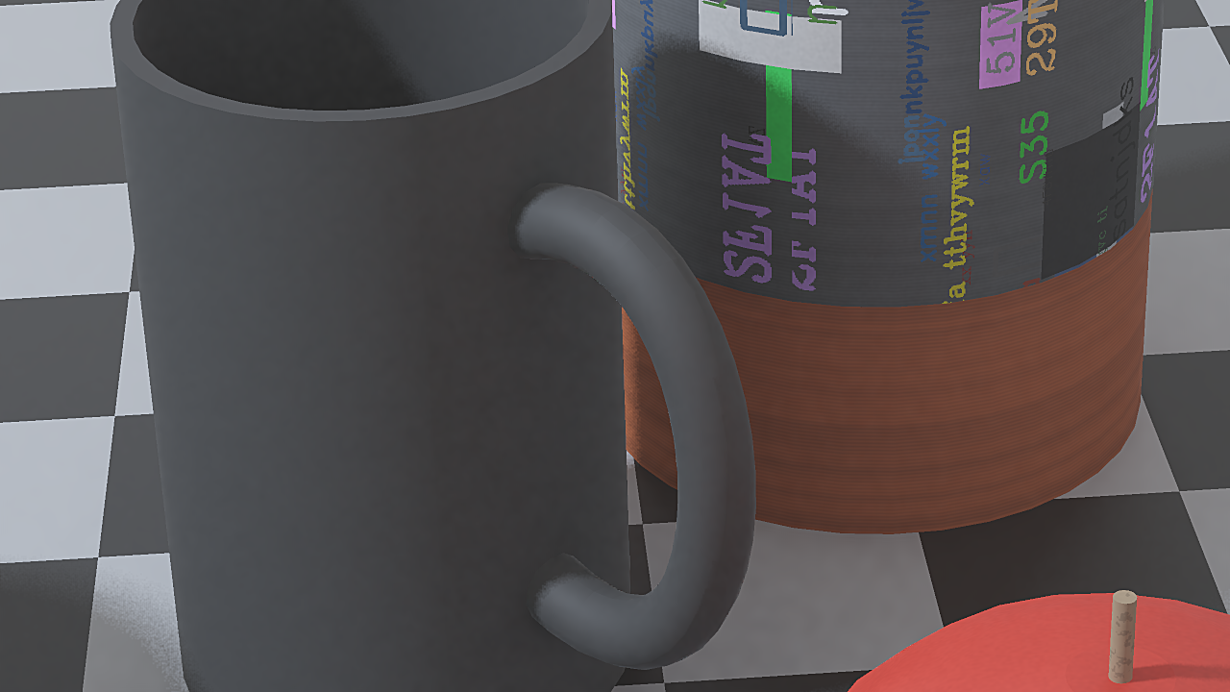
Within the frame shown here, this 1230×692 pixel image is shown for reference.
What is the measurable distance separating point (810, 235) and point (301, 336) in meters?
0.092

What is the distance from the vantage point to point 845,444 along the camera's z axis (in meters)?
0.509

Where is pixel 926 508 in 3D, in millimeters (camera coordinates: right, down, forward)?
(48, 25, 515)

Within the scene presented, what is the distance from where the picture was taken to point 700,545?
16.79 inches

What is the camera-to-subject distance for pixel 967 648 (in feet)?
1.205

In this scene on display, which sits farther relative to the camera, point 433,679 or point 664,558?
point 664,558

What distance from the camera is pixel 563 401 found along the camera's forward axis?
450mm

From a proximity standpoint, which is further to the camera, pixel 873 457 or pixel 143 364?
pixel 143 364

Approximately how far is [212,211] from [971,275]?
4.85 inches

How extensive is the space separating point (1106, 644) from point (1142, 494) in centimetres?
16.5

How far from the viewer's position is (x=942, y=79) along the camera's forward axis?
18.83 inches

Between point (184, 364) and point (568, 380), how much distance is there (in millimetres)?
51

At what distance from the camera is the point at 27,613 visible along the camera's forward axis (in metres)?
0.505

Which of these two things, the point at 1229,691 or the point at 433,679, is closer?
the point at 1229,691

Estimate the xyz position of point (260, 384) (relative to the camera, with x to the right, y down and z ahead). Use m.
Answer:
(-0.046, 0.005, 0.439)

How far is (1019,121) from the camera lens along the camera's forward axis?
0.485m

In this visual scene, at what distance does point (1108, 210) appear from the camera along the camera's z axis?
0.506m
